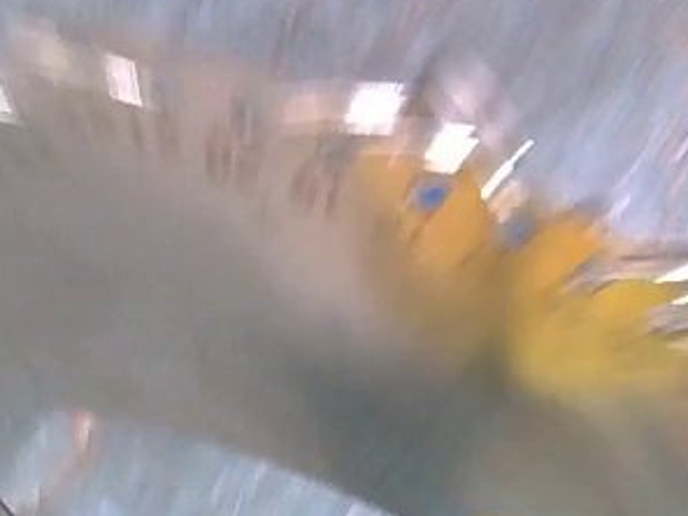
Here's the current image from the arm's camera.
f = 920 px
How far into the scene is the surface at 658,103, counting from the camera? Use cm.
~29.1 cm
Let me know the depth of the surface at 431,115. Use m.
~0.250 m
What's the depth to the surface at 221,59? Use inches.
~8.9 in
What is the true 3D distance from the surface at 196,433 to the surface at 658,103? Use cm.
~18.4 cm
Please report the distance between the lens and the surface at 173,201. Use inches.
~8.3 in
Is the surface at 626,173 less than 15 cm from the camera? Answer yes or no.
no
